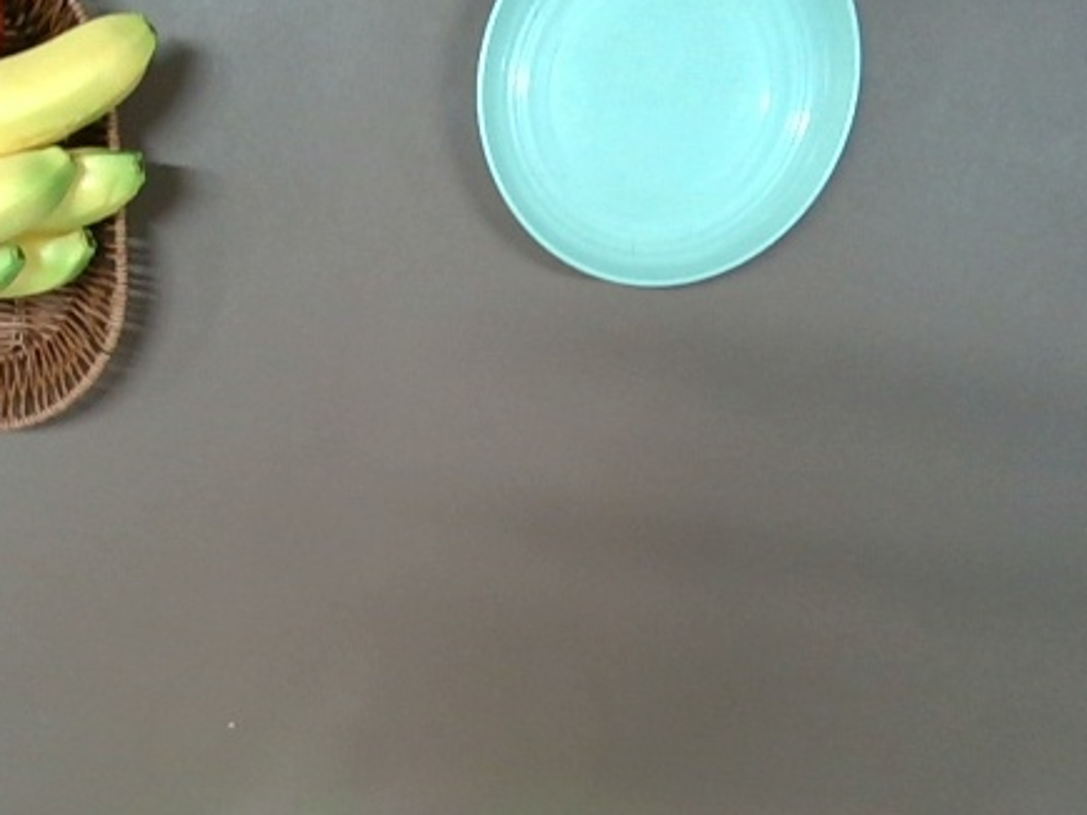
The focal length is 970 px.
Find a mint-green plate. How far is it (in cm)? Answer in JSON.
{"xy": [670, 88], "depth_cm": 52.0}
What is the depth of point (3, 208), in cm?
46.7
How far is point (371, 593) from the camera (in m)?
0.649
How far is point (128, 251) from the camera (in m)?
0.566
